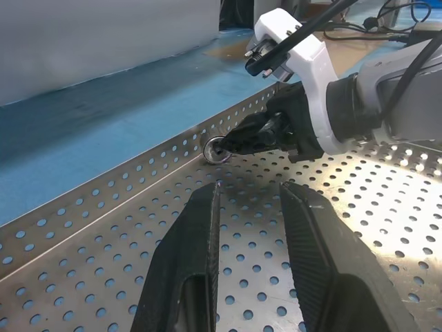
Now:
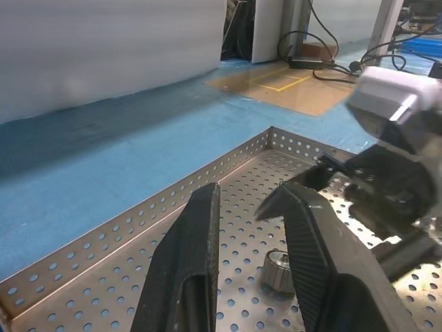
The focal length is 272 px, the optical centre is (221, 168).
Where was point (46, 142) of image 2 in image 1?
[32, 128]
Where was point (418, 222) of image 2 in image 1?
out of view
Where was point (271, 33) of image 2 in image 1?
out of view
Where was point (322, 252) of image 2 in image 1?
on the gripper
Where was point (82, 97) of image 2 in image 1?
[70, 77]
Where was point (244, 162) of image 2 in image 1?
hidden
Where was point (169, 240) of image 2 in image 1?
on the gripper
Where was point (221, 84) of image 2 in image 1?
[223, 53]
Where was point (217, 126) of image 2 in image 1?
[223, 96]
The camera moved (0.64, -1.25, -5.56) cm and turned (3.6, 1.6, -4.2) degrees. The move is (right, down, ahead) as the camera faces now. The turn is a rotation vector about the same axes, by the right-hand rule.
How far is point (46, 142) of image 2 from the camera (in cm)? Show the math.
Same point in image 1: (32, 128)
Lens distortion: small
With the camera's turn undone = (32, 128) rotated by (-3.6, -1.6, 4.2) degrees = (25, 131)
Parallax in x = 25 - 46 = -21 px
Pixels from centre = 25 - 221 = -196 px
Depth = (focal length · move right - pixels from centre · move ahead) / parallax = (272 · 0.64 - (-196) · (-5.56)) / (-21) = (174.08 - 1089.76) / (-21) = -915.68 / (-21) = 43.6 cm
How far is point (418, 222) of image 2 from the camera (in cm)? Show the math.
Same point in image 1: out of view, so can't triangulate
Depth by eye ≈ 17.1 cm
